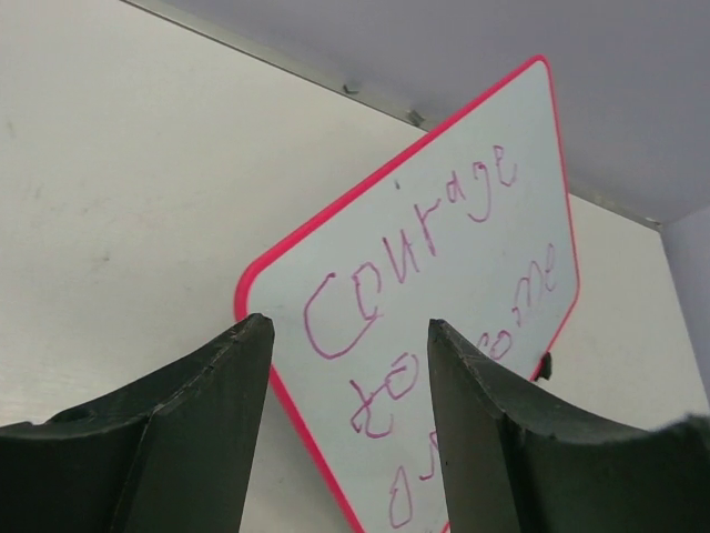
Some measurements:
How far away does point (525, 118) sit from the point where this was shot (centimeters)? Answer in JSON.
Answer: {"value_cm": 44.9}
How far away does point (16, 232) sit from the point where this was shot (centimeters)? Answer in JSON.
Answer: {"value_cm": 36.7}
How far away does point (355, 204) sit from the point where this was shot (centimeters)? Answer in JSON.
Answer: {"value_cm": 29.0}
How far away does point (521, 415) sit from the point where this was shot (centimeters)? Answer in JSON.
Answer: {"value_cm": 7.4}
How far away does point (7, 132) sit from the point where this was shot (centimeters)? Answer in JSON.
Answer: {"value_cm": 39.4}
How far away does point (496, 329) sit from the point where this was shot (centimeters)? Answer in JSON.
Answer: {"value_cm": 43.6}
